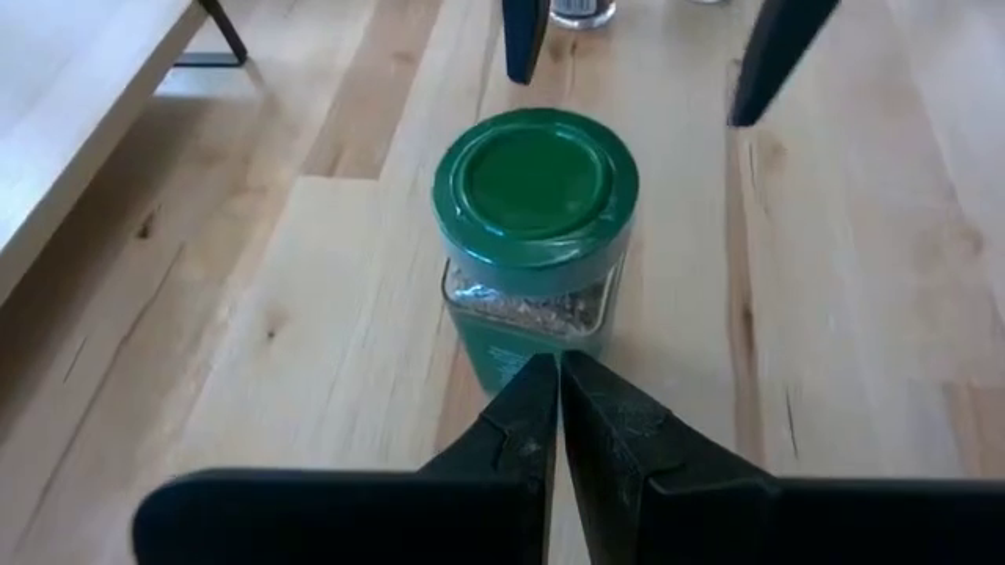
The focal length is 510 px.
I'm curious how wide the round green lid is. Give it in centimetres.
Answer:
The physical width of the round green lid comes out to 4.3 cm.
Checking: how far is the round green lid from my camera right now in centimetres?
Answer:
The round green lid lies at roughly 10.7 cm from the camera.
